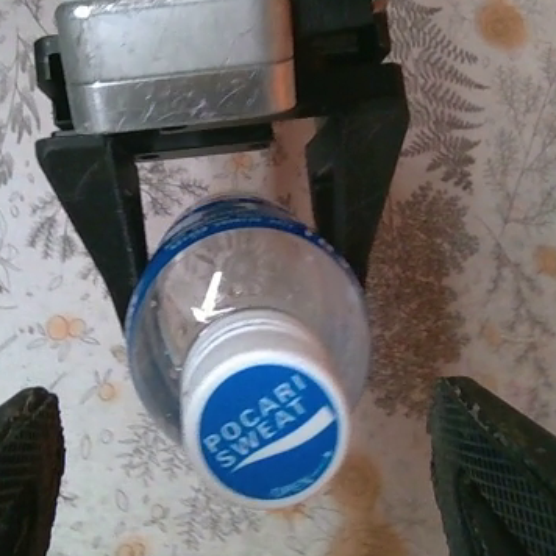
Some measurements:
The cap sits 10.5 cm from the camera.
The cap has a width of 2.9 cm.
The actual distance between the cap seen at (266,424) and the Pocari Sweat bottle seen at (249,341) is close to 1.4 cm.
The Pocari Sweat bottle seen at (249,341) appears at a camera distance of 10.7 cm.
